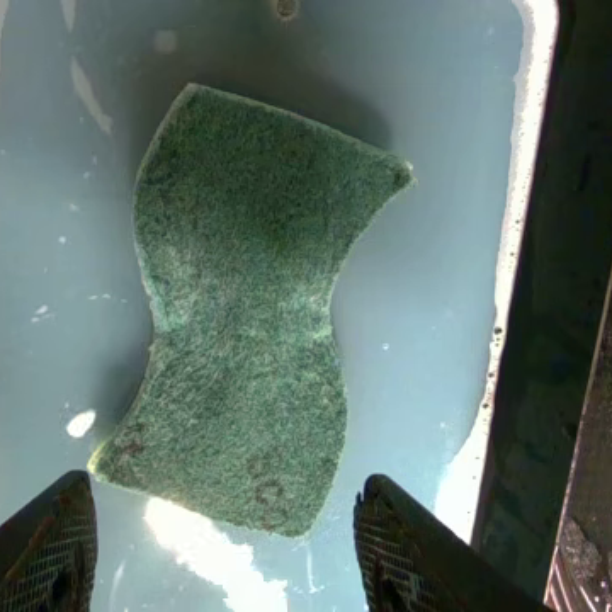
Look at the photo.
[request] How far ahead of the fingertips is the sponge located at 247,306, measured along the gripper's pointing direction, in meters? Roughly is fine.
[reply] Around 0.07 m
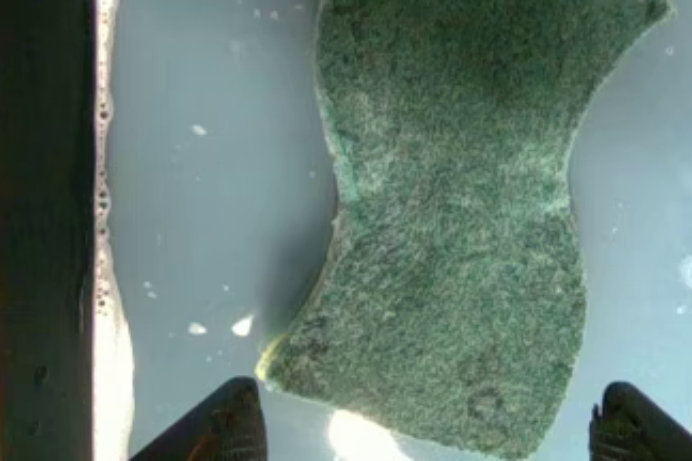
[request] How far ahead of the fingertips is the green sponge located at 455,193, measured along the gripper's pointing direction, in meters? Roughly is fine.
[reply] Around 0.06 m
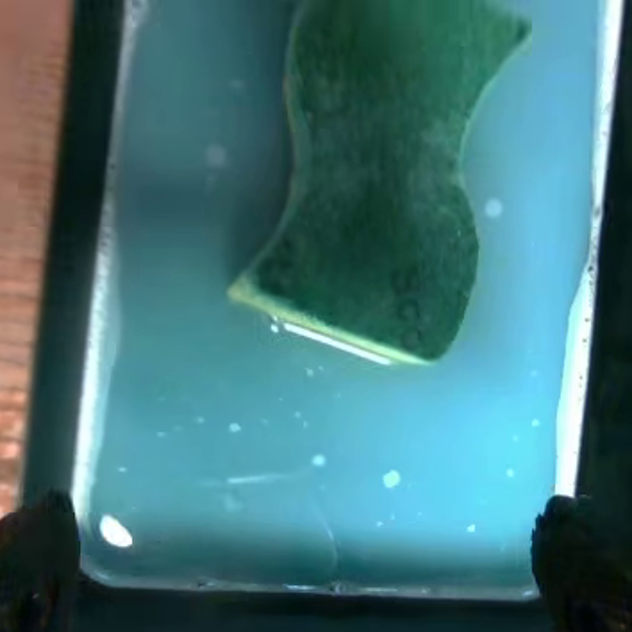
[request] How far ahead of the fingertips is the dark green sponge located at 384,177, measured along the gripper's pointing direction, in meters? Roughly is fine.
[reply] Around 0.11 m
